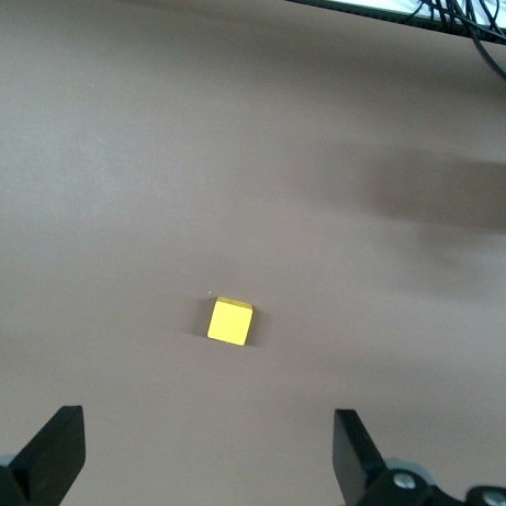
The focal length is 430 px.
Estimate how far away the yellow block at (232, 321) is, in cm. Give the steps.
Actual size ~ 4.8 cm
Edge pixels: (211, 316), (248, 325)
Size in pixels = sqrt((248 - 211)**2 + (325 - 316)**2) = 38 px
Depth = focal length * actual size / size in pixels = 430 * 4.8 / 38 = 54.3 cm
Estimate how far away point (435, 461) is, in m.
0.610
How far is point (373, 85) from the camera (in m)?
0.580
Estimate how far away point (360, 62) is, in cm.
57.8
